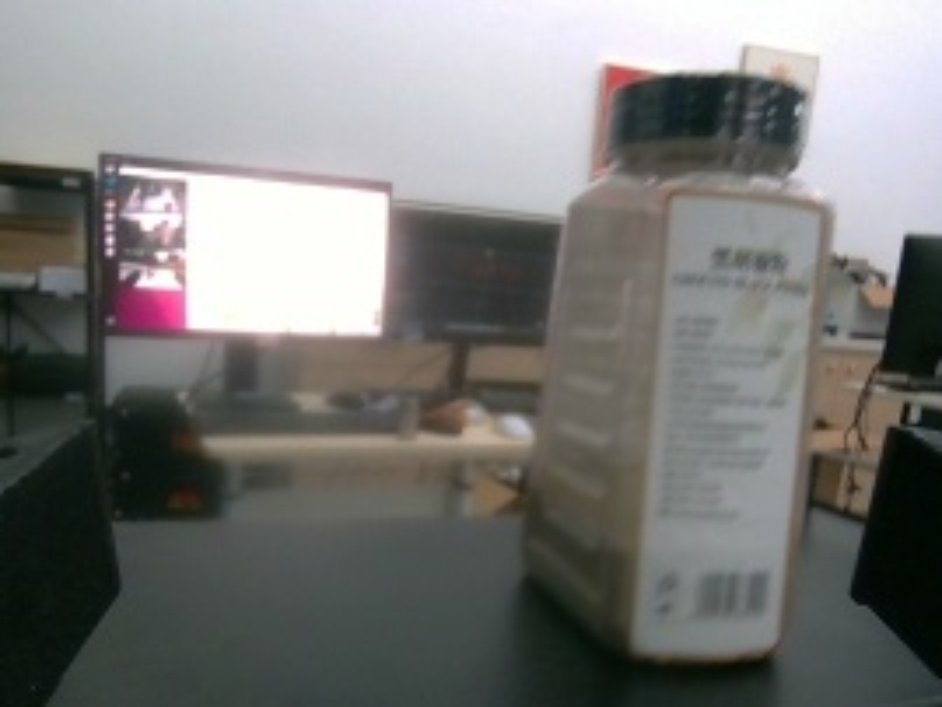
> Report the longest visible dimension of the jar. Tell me briefly.
Along its longest axis, the jar measures 7.1 inches.
> In the real world, how wide is the jar? Tell me briefly.
Side to side, the width of the jar is about 3.5 inches.
